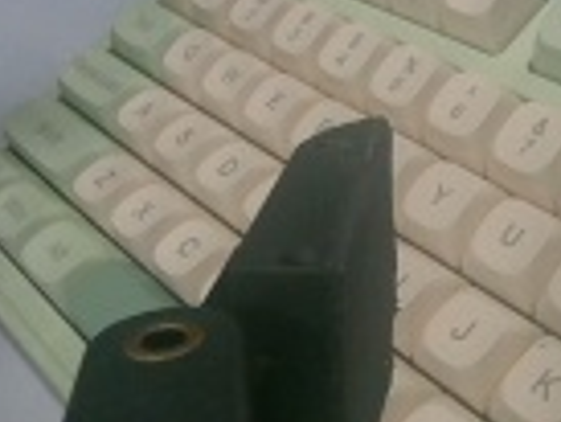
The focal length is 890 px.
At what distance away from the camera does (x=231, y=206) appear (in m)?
0.20

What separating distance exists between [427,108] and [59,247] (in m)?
0.09

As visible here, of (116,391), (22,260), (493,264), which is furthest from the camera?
(22,260)

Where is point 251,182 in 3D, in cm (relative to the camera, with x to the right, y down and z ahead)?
(-0.5, -0.6, 20.0)

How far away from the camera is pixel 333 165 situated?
9.5 cm

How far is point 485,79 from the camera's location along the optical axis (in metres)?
0.18

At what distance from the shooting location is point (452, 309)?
0.16 m

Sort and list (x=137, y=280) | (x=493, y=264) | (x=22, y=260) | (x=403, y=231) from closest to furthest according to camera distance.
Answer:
(x=493, y=264), (x=403, y=231), (x=137, y=280), (x=22, y=260)

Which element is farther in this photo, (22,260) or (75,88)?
(75,88)

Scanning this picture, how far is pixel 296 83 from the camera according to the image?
21.2cm

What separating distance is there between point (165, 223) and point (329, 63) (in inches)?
2.00

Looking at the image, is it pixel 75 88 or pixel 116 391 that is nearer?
pixel 116 391

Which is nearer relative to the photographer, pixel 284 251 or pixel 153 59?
pixel 284 251

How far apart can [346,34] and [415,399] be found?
0.308 feet

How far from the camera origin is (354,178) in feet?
0.30

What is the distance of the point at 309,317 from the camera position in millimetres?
77

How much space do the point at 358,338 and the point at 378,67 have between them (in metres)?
0.13

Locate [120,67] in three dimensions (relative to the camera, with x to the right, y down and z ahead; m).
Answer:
(-0.041, -0.038, 0.253)

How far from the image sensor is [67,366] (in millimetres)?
204

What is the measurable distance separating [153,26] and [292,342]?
0.19m

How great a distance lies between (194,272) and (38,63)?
0.17m

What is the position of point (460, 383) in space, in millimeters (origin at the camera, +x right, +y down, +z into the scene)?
(30, 29, 149)

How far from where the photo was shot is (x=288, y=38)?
0.723ft
